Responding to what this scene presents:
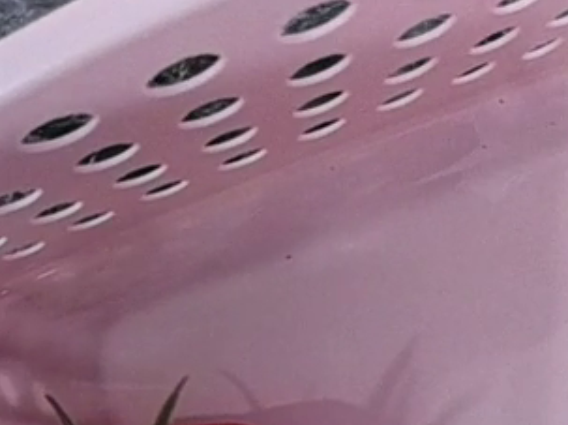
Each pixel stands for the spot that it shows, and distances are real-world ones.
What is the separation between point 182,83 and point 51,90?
0.016 m

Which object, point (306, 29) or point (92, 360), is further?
point (92, 360)

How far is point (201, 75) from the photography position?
0.225 feet

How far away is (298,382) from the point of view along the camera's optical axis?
5.09 inches

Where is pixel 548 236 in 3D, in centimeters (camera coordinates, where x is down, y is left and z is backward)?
(0.4, -5.6, -12.8)

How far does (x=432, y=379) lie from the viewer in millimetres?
128

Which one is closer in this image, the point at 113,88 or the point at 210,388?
the point at 113,88

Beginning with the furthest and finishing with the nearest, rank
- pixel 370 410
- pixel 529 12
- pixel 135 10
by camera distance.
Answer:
pixel 370 410
pixel 529 12
pixel 135 10

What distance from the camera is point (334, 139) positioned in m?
0.121

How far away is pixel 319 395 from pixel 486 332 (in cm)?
3.7

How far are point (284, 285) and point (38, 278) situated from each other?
0.174 feet

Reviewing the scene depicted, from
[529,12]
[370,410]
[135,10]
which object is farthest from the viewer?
[370,410]

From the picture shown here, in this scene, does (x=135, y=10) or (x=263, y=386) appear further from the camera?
(x=263, y=386)

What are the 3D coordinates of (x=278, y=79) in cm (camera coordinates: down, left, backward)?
(-1.7, 0.0, -8.0)

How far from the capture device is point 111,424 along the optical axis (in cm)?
13.1

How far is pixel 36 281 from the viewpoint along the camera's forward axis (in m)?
0.132

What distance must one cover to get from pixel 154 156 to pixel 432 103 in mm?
57

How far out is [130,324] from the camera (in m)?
0.132

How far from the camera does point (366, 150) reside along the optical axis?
13.0 centimetres

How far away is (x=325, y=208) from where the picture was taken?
0.429 ft

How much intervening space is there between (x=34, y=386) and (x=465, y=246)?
98 mm

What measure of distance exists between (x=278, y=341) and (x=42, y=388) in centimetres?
5.4

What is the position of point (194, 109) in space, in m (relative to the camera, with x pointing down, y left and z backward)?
(-0.013, 0.011, -0.079)
